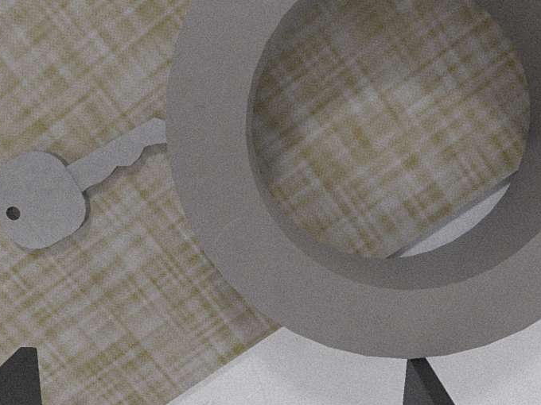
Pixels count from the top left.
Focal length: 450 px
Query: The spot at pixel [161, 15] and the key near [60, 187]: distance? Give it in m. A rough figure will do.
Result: 0.05
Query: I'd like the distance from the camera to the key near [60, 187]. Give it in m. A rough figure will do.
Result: 0.12
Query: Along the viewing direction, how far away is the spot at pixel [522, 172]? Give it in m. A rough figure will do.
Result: 0.12
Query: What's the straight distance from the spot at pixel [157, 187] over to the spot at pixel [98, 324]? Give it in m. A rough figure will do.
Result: 0.05
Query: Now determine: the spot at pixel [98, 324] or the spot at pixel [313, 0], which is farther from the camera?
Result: spot at pixel [98, 324]
